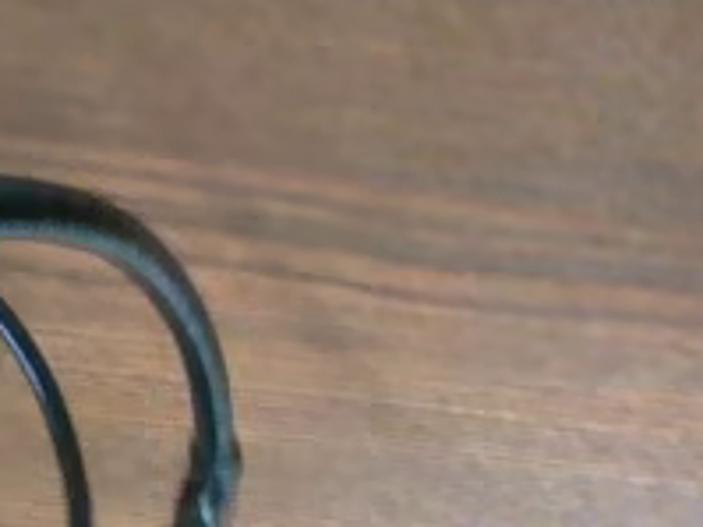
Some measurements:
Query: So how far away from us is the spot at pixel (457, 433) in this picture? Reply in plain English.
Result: Measured from the camera, the spot at pixel (457, 433) is 313 millimetres away.
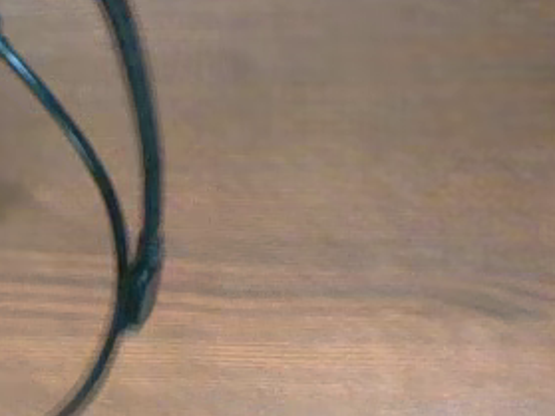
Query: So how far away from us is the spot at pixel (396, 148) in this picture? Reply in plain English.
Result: Measured from the camera, the spot at pixel (396, 148) is 413 millimetres away.
